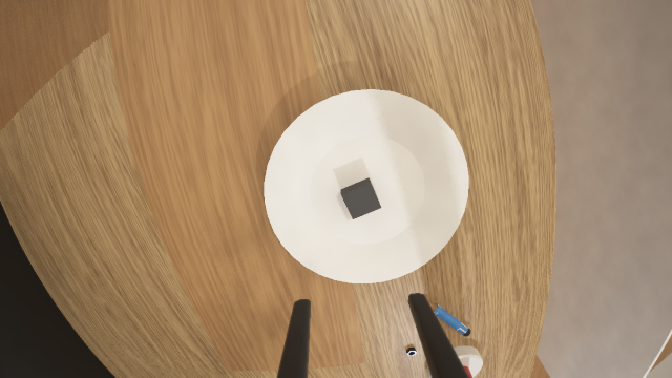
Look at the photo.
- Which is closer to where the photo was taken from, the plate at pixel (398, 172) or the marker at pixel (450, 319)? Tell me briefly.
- The plate is nearer the lens.
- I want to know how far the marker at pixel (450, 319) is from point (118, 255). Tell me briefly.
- Around 452 millimeters.
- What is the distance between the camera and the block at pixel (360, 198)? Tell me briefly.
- Its depth is about 283 millimeters.
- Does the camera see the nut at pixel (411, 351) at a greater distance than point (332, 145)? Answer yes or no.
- Yes
